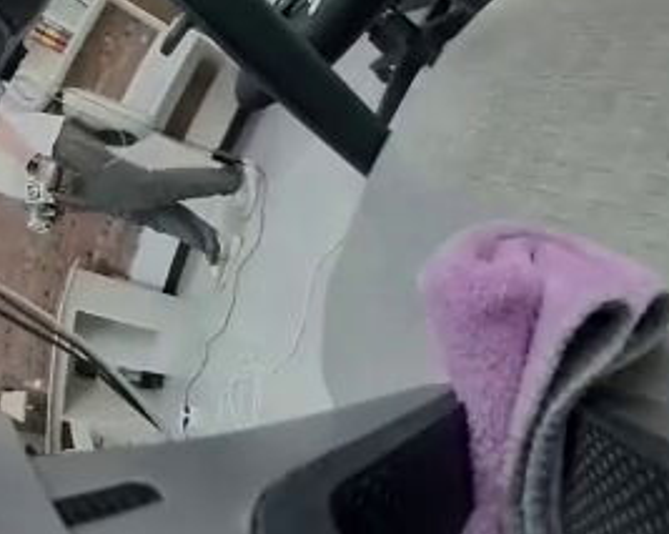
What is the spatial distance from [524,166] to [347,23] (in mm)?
590

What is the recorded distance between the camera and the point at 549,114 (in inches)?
5.30

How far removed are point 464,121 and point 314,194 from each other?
53.06 inches

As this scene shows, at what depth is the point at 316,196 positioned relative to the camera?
1.48 metres

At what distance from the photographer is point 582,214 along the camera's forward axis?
4.34 inches

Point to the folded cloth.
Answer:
[519,377]

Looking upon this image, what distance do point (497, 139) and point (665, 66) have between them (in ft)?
0.28

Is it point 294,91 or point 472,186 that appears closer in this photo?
point 472,186

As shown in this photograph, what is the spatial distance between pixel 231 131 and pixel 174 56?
2.093 ft

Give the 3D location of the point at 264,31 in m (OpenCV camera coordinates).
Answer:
(-0.052, -0.136, 0.215)

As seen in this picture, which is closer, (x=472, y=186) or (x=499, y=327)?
(x=499, y=327)

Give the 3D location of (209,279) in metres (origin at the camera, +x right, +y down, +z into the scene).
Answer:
(-0.696, 0.076, 2.273)

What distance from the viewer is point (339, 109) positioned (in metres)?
0.25

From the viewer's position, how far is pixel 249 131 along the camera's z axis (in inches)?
103.69

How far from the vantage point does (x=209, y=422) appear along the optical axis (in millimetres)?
1764

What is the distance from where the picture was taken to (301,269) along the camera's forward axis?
1416 millimetres

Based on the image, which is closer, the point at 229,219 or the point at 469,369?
the point at 469,369

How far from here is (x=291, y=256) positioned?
1.51 meters
